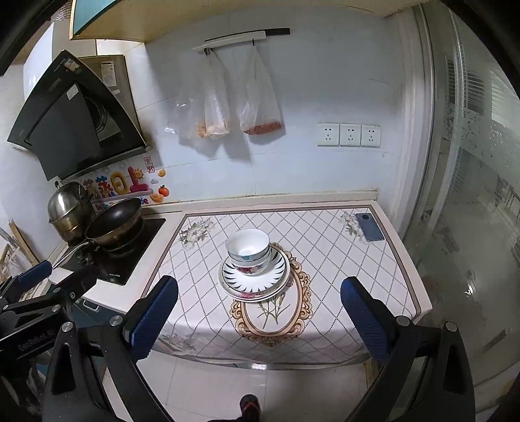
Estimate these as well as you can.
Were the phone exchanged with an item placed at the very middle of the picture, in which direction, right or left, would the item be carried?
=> right
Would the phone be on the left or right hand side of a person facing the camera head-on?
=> left
